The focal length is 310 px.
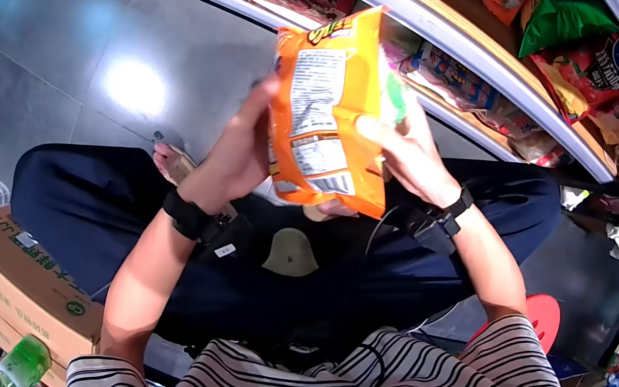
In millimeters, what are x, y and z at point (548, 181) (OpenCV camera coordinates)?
(360, -8, 372)

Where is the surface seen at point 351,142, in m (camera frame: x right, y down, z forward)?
(0.034, -0.042, 0.254)

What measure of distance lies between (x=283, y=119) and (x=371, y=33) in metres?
0.104

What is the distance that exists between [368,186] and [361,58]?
4.09 inches

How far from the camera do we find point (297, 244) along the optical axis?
2.563 ft

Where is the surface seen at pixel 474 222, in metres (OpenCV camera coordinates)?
(0.191, 0.038, 0.330)

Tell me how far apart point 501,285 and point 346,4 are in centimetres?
54.0

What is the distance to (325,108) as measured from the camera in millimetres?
259

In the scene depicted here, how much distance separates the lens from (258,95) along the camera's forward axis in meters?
0.257

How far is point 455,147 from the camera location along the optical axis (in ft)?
2.890

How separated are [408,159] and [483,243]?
15.7 cm

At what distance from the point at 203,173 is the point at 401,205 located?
0.350 m

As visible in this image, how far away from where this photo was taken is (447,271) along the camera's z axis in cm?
44.0

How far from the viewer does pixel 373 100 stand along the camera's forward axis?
26.5 cm

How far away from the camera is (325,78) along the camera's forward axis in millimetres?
238

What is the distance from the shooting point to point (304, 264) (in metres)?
0.688

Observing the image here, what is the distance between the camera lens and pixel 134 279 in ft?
1.010

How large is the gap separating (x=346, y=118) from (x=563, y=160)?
2.533 feet
